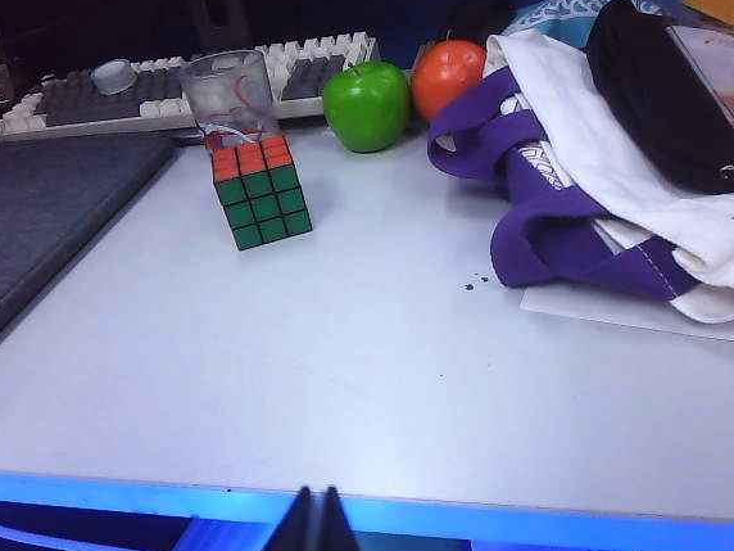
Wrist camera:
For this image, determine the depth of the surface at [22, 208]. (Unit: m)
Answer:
0.509 metres, roughly.
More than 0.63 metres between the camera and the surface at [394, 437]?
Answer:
nope
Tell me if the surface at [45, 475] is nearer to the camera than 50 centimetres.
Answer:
yep
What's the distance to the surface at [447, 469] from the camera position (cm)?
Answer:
Estimated at 25.5 centimetres.
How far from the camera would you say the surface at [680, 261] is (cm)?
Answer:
The surface at [680, 261] sits about 28.9 centimetres away.
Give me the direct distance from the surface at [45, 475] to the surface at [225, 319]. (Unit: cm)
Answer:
It's about 12.7 centimetres.
